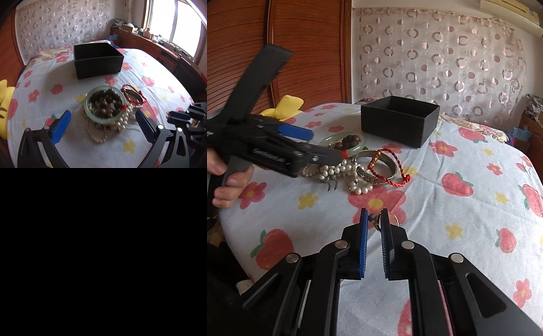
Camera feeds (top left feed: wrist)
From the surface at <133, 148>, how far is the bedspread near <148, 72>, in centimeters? ~25.7 cm
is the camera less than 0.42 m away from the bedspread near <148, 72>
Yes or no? yes
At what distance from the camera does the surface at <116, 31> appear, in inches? ~64.5 in
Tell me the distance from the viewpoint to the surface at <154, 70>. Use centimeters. ~27.6 cm
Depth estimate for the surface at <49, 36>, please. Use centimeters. ~122.0 cm
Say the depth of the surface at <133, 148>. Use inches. ~4.0 in
